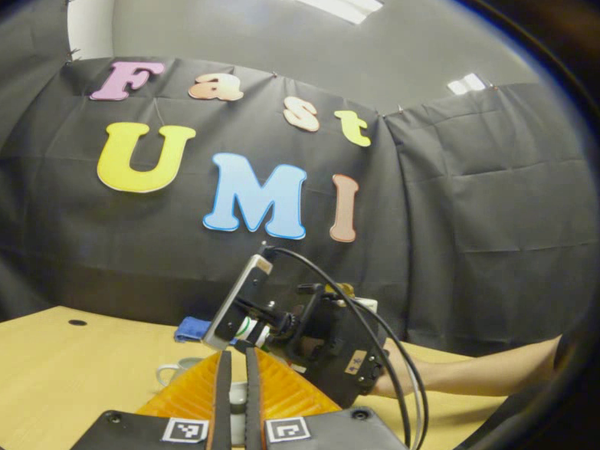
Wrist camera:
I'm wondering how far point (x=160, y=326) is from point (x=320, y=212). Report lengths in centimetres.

My estimate is 76.4 centimetres.

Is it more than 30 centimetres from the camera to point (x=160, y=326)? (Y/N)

Y

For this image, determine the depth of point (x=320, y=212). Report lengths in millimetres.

987 millimetres or so.

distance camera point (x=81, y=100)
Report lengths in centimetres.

Depth: 61.4 centimetres.

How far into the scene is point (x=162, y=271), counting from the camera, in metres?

Estimated at 0.670 metres.

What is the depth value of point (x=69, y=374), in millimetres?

About 184 millimetres.

